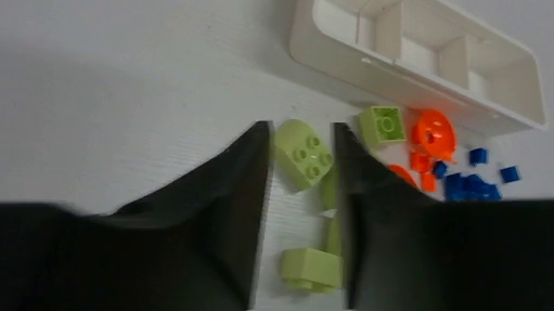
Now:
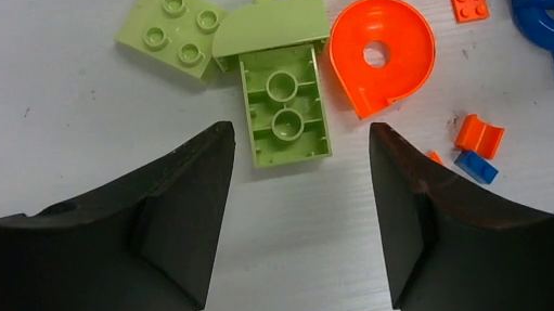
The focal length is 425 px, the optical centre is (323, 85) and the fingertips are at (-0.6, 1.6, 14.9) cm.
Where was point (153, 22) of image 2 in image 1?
[299, 146]
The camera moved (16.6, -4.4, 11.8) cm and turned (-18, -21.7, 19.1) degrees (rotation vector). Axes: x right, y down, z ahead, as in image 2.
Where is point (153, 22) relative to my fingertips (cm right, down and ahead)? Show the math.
In image 1: (299, 146)
Lens distortion: small
Corrected for the turn = (299, 146) rotated by (18, 21.7, -19.1) degrees = (463, -12)
Shift in x = 463 − 153 = 310 px
Pixels from centre = 463 − 323 = 140 px
Depth = (focal length × move right − pixels from centre × move ahead) ÷ shift = (425 × 16.6 − 140 × 11.8) ÷ 310 = (7055 − 1652) ÷ 310 = 5403 ÷ 310 = 17.4 cm
Right of the camera = (x − centre x) × depth ÷ focal length = (153 − 323) × 17.4 ÷ 425 = -7.0 cm
Down from the camera = (y − centre y) × depth ÷ focal length = (22 − 85) × 17.4 ÷ 425 = -2.6 cm
Offset = (right, down, depth) − fingertips = (-7.0, -2.6, 17.4) − (-0.6, 1.6, 14.9) = (-6.4, -4.2, 2.5) cm
Between the fingers? no
